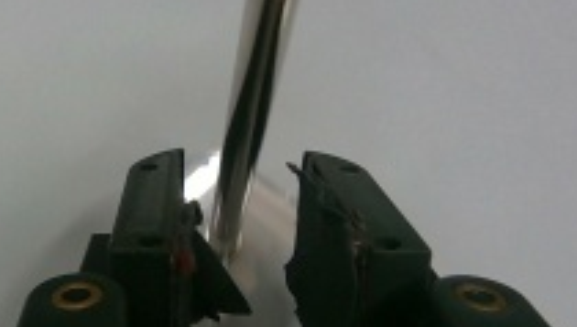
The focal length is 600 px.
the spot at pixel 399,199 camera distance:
13.6cm.
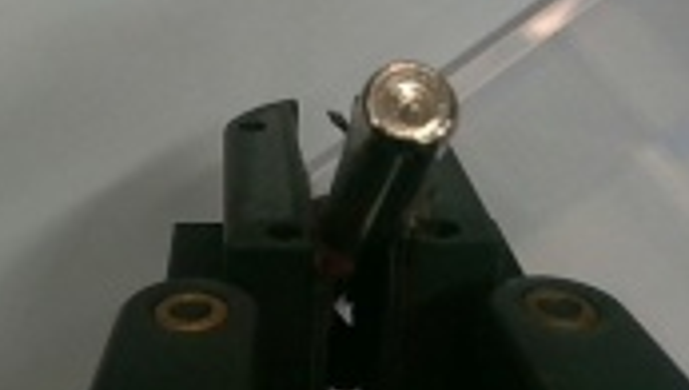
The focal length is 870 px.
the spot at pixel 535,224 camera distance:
13.0cm.
